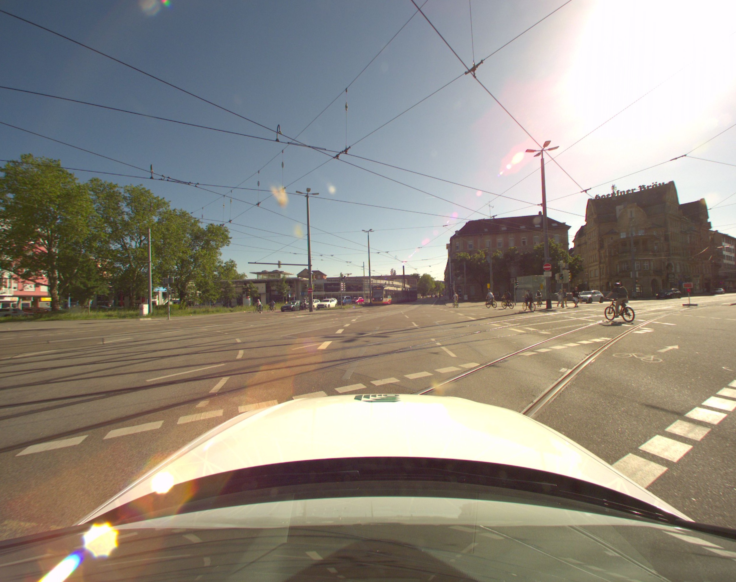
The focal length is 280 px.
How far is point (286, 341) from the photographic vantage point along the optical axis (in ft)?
31.7

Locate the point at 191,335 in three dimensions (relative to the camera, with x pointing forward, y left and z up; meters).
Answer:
(12.31, 8.12, -2.04)

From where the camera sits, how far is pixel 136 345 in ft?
33.1

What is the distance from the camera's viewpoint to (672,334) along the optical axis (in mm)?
8790

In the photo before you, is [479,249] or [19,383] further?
[479,249]

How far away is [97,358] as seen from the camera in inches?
300

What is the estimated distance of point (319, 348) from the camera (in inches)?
317

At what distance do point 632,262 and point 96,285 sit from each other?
287 feet

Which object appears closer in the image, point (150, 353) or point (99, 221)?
point (150, 353)

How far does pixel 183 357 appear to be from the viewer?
7.35 metres

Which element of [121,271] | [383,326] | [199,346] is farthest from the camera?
[121,271]

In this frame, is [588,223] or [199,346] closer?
[199,346]

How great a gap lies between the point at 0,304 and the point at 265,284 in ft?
145

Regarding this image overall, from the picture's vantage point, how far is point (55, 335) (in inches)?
560

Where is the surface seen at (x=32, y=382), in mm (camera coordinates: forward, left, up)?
(5408, 6697, -1814)

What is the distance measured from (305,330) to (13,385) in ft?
27.8

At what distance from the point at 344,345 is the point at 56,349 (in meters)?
10.3

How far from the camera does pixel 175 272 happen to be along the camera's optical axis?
45554 mm

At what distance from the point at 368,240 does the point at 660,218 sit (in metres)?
69.9

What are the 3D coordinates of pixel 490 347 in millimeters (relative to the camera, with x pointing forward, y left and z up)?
(7381, -3136, -1537)

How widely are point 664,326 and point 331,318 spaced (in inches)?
656

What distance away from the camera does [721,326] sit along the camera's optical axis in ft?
34.3

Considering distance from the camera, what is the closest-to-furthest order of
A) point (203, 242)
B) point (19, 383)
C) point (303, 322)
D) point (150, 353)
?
1. point (19, 383)
2. point (150, 353)
3. point (303, 322)
4. point (203, 242)
